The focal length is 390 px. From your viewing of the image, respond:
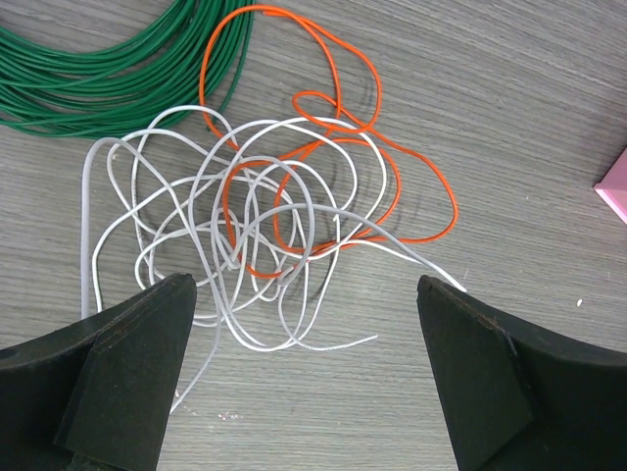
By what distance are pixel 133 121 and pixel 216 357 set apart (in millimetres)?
130

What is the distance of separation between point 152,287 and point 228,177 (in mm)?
64

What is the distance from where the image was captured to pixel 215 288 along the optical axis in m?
0.19

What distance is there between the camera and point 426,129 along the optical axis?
8.52 inches

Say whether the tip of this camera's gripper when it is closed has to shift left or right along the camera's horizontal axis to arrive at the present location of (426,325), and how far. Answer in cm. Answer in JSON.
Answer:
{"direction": "right", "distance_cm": 4.4}

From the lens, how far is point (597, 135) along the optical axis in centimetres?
24.7

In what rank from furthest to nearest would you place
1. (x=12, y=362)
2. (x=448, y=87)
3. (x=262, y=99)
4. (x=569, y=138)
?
(x=569, y=138) > (x=448, y=87) > (x=262, y=99) > (x=12, y=362)

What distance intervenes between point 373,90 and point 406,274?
0.11 m

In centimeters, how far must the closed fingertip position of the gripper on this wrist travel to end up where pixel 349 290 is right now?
8.1

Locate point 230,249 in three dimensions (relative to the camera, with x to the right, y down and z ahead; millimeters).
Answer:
(-43, 6, 198)

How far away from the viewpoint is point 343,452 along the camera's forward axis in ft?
0.82

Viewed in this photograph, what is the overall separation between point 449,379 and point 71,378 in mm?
100

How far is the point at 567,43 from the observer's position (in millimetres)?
227

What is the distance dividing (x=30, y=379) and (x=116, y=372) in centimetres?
2.8

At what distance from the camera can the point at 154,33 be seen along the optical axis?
16.8cm

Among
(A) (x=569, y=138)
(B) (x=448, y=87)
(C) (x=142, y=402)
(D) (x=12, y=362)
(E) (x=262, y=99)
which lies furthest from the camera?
(A) (x=569, y=138)

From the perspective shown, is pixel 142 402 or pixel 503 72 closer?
pixel 142 402

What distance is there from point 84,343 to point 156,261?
0.12 m

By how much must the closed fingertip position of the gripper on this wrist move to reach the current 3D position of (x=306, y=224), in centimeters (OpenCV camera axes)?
(-0.1, -2.6, 6.2)

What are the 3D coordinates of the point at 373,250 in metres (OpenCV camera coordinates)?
(0.035, 0.008, 0.225)

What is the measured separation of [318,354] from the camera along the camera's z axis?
0.23 metres

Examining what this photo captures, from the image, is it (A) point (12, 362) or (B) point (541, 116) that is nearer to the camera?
(A) point (12, 362)

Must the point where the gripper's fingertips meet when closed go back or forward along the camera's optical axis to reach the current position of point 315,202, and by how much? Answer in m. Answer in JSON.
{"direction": "forward", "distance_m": 0.060}

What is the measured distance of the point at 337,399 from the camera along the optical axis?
0.788 feet

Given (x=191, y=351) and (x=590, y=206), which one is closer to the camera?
(x=191, y=351)

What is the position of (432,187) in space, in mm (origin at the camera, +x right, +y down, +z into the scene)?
(69, -29, 225)

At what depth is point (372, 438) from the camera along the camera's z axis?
0.25 meters
